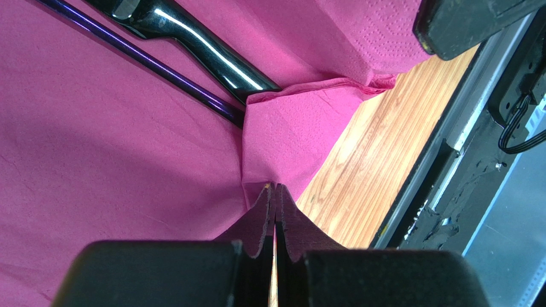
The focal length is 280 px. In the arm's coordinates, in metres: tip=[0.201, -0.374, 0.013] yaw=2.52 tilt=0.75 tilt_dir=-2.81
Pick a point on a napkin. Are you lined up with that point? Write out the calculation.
Napkin: at (115, 160)
Spot straight below the gripper: (270, 187)
Offset right in the picture ≈ -0.072 m
Offset up in the picture ≈ 0.027 m
Picture right, in the arm's axes = (cos(yaw), sin(yaw)) = (cos(2.52), sin(2.52)) = (-0.813, 0.582)
Picture up, in the arm's axes = (-sin(yaw), cos(yaw)) = (-0.582, -0.813)
Move = offset right × picture right + offset up × picture up = -0.072 × (-0.813, 0.582) + 0.027 × (-0.582, -0.813) = (0.043, -0.064) m
Goal = tip + move = (0.201, -0.374) + (0.043, -0.064) = (0.244, -0.438) m
Length of the move = √(0.043² + (-0.064)²) = 0.077 m
Lined up (within 0.02 m)? 0.077 ≥ 0.02, so no
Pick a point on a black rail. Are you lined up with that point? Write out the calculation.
Black rail: at (442, 166)
Spot straight below the gripper: (270, 187)
Offset right in the picture ≈ 0.172 m
Offset up in the picture ≈ -0.015 m (measured in the arm's xy plane; from this camera angle, the point appears above the landing spot)
Picture right, in the arm's axes = (cos(yaw), sin(yaw)) = (cos(2.52), sin(2.52)) = (-0.813, 0.582)
Picture up, in the arm's axes = (-sin(yaw), cos(yaw)) = (-0.582, -0.813)
Move = offset right × picture right + offset up × picture up = 0.172 × (-0.813, 0.582) + (-0.015) × (-0.582, -0.813) = (-0.131, 0.112) m
Goal = tip + move = (0.201, -0.374) + (-0.131, 0.112) = (0.070, -0.262) m
Length of the move = √((-0.131)² + 0.112²) = 0.172 m
Lined up (within 0.02 m)? 0.172 ≥ 0.02, so no
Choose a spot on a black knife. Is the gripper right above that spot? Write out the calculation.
Black knife: at (193, 39)
Spot straight below the gripper: (270, 187)
Offset right in the picture ≈ -0.039 m
Offset up in the picture ≈ 0.074 m
Picture right, in the arm's axes = (cos(yaw), sin(yaw)) = (cos(2.52), sin(2.52)) = (-0.813, 0.582)
Picture up, in the arm's axes = (-sin(yaw), cos(yaw)) = (-0.582, -0.813)
Move = offset right × picture right + offset up × picture up = -0.039 × (-0.813, 0.582) + 0.074 × (-0.582, -0.813) = (-0.011, -0.083) m
Goal = tip + move = (0.201, -0.374) + (-0.011, -0.083) = (0.190, -0.457) m
Length of the move = √((-0.011)² + (-0.083)²) = 0.084 m
Lined up (within 0.02 m)? 0.084 ≥ 0.02, so no
